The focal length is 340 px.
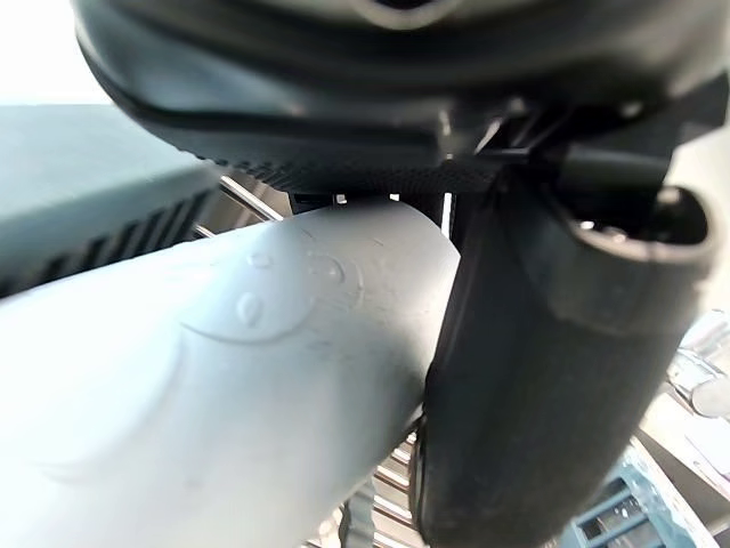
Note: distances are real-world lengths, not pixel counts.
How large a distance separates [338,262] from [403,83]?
42mm

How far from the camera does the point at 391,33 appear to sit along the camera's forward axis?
39mm

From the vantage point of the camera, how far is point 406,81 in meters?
0.043

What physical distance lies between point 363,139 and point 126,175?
4.4 cm

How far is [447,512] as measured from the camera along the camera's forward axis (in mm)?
73

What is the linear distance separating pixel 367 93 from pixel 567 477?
0.232 ft

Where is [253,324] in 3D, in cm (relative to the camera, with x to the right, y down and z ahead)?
(-2.4, 0.7, 6.6)

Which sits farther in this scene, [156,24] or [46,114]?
[46,114]

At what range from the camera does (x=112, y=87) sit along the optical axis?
48 millimetres

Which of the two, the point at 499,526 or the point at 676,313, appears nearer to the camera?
the point at 676,313

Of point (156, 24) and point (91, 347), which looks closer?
point (156, 24)

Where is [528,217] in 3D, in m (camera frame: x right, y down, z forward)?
(0.020, -0.010, 0.047)

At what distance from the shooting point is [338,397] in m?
0.066

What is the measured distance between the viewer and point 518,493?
0.064 meters

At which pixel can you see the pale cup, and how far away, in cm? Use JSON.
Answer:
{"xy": [204, 377], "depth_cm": 5.9}

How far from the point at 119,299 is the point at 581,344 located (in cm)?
8.1

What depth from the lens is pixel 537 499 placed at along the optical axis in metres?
0.064

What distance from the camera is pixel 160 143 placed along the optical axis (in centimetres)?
6.8
